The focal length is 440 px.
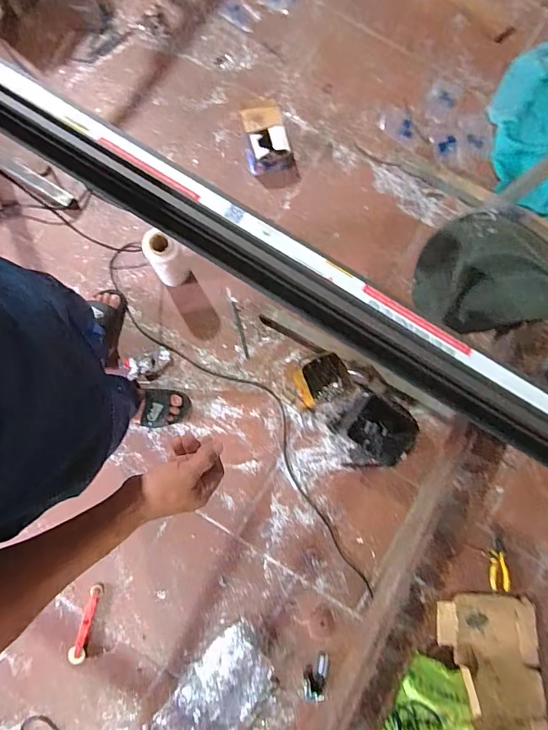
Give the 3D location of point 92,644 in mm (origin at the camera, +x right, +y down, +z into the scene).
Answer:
(-516, 790, 1231)

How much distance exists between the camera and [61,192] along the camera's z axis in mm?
1238

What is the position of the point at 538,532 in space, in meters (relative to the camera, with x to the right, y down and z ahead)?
(0.717, 0.455, 1.268)

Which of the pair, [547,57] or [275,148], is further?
[547,57]

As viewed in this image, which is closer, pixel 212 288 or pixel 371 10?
pixel 212 288

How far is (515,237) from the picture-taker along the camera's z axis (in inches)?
20.48

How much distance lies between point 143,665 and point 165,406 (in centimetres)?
72.8

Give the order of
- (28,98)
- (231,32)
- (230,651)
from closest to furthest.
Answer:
(28,98)
(230,651)
(231,32)

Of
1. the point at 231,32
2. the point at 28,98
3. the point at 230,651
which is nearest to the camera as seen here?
the point at 28,98

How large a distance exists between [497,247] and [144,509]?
0.499 m

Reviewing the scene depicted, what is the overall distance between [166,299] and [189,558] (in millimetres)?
769

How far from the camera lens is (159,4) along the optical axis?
135.7 cm

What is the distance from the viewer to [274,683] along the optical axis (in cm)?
124.3

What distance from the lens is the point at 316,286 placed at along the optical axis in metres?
0.445

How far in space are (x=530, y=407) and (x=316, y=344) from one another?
87.8 centimetres

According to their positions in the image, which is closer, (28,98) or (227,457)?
(28,98)

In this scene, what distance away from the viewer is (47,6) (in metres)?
1.336

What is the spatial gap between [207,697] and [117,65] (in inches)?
75.97

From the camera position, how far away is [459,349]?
17.31 inches

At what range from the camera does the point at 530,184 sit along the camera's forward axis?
4.060 ft

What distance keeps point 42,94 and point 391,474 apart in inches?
48.98

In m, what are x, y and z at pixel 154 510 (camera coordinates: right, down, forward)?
(-0.133, 0.160, 0.480)

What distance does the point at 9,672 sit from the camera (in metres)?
1.188
